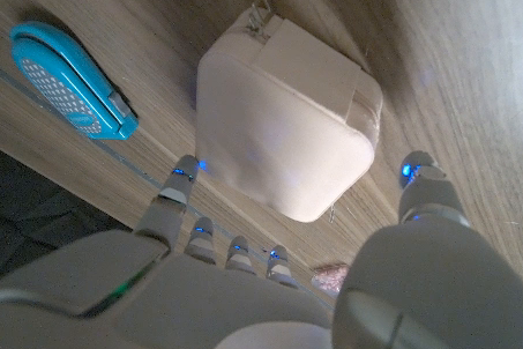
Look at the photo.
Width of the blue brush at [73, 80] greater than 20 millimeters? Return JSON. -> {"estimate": true}
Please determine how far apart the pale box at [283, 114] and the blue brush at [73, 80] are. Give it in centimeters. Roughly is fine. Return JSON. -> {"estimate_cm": 18}
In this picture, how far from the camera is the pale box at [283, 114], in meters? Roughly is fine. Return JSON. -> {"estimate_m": 0.12}
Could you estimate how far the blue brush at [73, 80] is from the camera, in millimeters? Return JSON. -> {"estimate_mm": 192}
